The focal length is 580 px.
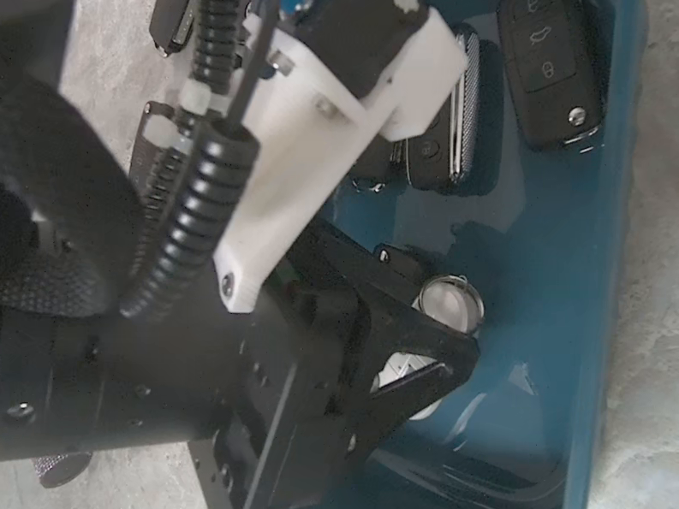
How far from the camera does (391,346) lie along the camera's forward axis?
0.592 feet

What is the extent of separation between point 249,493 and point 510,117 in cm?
17.1

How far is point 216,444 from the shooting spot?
0.569ft

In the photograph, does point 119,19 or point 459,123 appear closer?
point 459,123

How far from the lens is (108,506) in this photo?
1.487 ft

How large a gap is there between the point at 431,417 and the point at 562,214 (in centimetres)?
10.4

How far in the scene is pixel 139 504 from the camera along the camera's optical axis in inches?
16.86

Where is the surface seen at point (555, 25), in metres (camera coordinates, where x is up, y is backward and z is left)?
(0.083, -0.215, -0.083)

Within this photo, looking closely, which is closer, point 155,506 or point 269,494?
point 269,494

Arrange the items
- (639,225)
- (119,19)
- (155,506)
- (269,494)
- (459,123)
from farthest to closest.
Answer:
(119,19) → (155,506) → (459,123) → (639,225) → (269,494)

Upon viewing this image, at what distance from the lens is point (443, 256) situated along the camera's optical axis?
10.41 inches

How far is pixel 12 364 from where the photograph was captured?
0.14m

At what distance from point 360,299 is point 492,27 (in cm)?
14.2

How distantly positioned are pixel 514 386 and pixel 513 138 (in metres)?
0.10

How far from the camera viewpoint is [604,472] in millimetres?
223

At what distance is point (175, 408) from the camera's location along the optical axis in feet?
0.55

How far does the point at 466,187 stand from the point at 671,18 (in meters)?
0.10

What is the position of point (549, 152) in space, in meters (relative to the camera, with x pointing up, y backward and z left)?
(0.039, -0.232, -0.086)

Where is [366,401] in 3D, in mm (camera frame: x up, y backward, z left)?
(-43, -185, -8)

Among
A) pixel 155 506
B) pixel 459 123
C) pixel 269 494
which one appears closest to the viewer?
pixel 269 494

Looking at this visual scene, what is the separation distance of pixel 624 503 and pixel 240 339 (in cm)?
15.7

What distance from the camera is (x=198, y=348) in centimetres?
16.7
